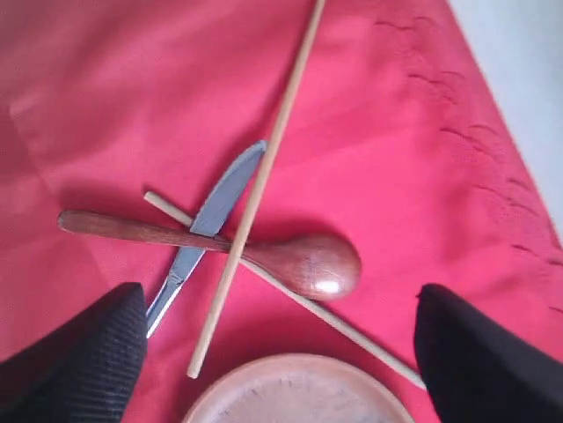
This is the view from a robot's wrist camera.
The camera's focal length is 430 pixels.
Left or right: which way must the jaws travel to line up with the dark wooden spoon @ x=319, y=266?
right
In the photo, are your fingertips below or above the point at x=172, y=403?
above
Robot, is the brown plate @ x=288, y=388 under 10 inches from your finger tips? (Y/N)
Y
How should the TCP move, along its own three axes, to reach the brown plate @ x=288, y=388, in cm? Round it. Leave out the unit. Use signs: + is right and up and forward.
[1, -12, 10]
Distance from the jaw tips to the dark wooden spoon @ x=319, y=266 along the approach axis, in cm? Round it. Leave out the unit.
12
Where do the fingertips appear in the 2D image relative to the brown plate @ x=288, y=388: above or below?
above
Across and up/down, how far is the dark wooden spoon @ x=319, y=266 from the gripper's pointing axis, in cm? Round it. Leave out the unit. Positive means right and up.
[2, -5]
